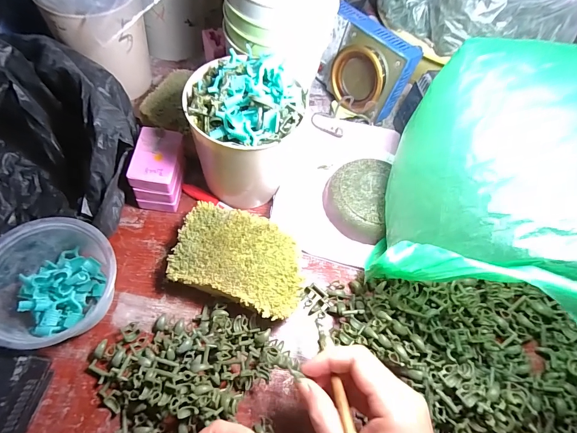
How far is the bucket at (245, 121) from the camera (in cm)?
33.8
